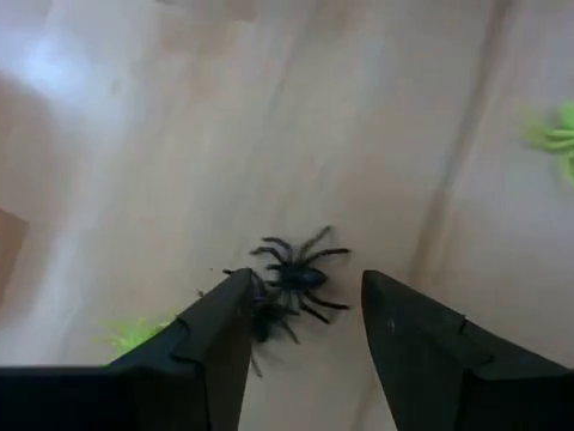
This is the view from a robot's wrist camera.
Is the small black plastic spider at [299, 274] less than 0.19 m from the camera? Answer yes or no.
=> Yes
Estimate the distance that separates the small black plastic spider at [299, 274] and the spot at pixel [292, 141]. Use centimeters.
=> About 4.3 cm
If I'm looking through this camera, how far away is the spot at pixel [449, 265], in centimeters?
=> About 11.3 cm
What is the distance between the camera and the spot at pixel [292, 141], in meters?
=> About 0.126 m
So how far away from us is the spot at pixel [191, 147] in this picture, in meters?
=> About 0.134 m
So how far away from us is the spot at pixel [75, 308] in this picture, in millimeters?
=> About 142 mm
